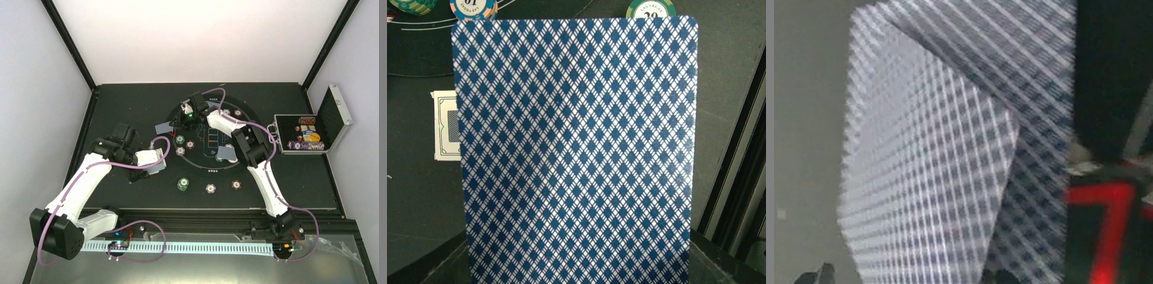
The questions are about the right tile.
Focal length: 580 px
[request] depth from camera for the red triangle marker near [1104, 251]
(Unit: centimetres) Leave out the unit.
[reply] 10.4
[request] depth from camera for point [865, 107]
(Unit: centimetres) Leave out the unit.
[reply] 16.2
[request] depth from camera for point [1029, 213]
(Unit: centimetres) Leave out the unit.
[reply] 11.2
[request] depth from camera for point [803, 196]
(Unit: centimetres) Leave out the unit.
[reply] 21.9
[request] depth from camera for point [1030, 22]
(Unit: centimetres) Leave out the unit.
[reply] 11.1
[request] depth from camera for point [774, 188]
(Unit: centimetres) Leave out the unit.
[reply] 24.1
